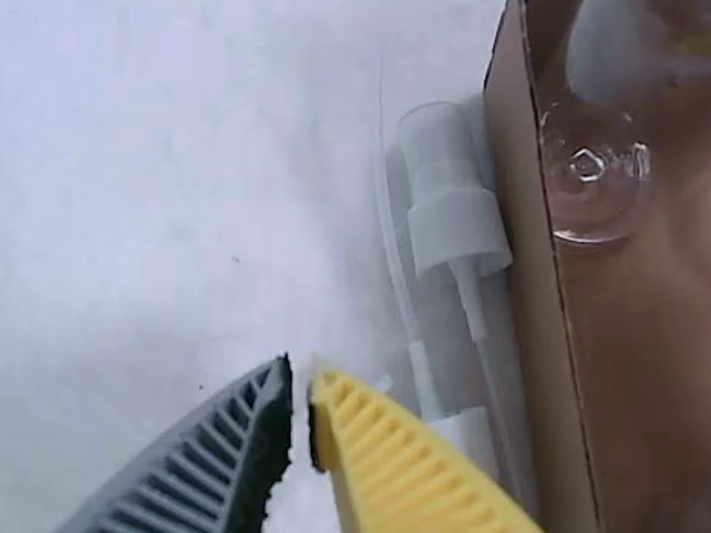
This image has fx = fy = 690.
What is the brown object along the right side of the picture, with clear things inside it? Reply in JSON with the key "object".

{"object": "cardboard box"}

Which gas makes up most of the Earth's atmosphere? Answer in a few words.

Nitrogen

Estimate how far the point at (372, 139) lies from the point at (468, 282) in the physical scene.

I get 5.0 cm.

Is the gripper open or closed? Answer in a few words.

Nearly closed, with a narrow gap

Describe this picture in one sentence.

A gripper with one dark grey finger and one yellow finger is over a white surface where white spray or pump tops with thin tubes lie beside a cardboard box holding clear plastic items.

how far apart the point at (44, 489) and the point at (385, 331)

Estimated: 9.0 cm.

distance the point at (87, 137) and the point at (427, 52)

The distance is about 9.7 cm.

